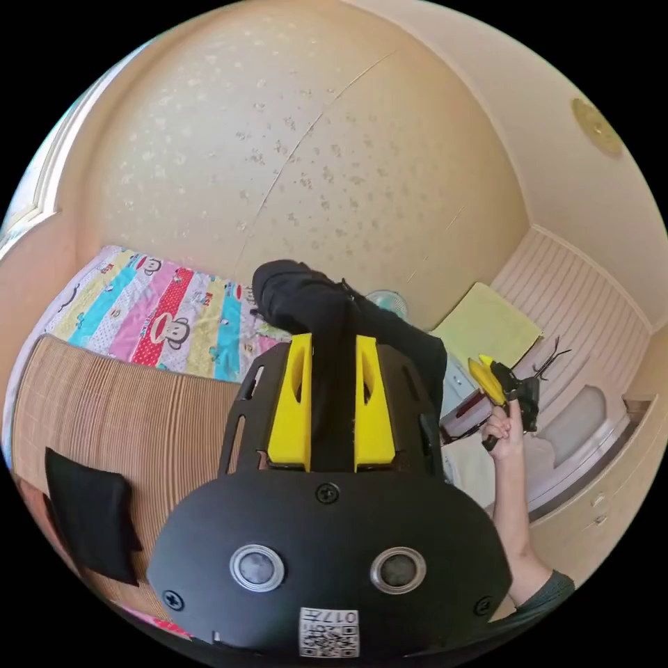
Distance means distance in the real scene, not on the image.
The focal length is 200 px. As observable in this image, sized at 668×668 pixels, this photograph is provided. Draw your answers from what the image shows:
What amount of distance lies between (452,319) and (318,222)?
207.2 centimetres

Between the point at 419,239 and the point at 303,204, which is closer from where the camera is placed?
the point at 303,204

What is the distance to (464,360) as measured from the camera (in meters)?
2.123

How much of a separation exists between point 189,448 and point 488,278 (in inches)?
132.09

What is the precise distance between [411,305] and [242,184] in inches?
77.26

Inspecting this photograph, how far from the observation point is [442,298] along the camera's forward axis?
7.202 feet

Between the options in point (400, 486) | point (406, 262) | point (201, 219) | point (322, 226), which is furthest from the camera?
point (406, 262)

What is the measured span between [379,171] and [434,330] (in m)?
2.030

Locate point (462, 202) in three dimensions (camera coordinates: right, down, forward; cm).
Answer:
(122.5, -135.3, 138.9)

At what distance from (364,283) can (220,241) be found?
4.031 feet

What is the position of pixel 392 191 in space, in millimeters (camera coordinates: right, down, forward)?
(436, -1158, 1230)

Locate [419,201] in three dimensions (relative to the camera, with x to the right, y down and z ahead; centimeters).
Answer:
(69.9, -118.0, 132.9)

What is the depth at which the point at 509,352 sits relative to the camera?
1.766 m

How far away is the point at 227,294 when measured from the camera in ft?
3.786

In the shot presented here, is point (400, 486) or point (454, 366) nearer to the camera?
point (400, 486)

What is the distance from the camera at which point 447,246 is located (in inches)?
67.28

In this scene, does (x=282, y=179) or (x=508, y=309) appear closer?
(x=282, y=179)

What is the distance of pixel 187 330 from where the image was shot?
0.771 meters

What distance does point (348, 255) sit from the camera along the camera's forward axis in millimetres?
1513

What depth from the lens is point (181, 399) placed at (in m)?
0.567

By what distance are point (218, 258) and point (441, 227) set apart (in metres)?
1.944

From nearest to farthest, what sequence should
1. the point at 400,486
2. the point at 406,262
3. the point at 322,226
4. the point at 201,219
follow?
the point at 400,486, the point at 201,219, the point at 322,226, the point at 406,262

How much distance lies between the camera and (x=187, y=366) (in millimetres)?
654
